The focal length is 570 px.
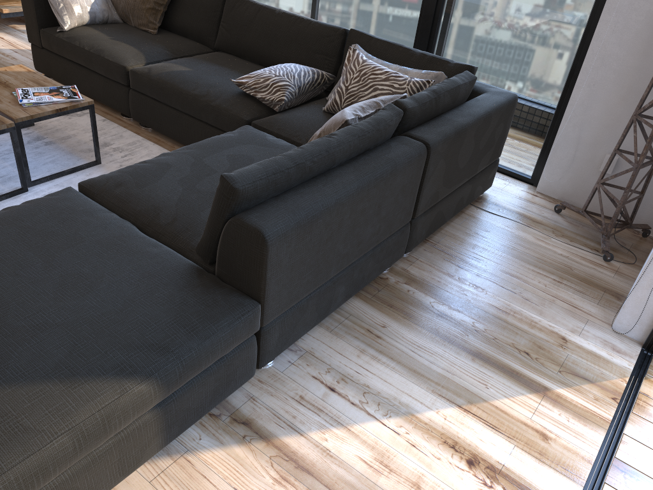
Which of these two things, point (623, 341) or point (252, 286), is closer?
point (252, 286)

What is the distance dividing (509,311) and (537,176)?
131cm

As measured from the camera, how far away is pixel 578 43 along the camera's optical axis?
2.98 meters

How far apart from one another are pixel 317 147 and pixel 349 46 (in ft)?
5.05

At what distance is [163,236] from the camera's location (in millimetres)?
1964

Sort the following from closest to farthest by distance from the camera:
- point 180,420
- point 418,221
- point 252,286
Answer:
point 180,420
point 252,286
point 418,221

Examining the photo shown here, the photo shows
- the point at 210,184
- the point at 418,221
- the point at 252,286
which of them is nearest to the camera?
the point at 252,286

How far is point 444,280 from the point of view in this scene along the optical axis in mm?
2510

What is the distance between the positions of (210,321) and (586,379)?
55.6 inches

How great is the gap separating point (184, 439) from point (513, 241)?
1897mm

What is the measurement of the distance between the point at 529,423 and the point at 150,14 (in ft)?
11.2

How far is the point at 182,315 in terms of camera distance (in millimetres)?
1600

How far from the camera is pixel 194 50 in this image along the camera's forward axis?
3.68 m

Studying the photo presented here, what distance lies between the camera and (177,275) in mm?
1744

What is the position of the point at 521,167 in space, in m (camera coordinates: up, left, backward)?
(0.52, -1.19, -3.44)

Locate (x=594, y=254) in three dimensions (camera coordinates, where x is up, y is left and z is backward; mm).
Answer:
(-6, -1346, -2838)

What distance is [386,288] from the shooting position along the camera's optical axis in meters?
2.41

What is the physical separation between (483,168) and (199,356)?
196 cm

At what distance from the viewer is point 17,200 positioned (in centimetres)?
262

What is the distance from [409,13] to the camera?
3.48 metres

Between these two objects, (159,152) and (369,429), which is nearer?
(369,429)

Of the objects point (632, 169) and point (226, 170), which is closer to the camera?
point (226, 170)

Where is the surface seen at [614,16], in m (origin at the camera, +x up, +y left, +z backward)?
(1.16, -1.41, -2.76)
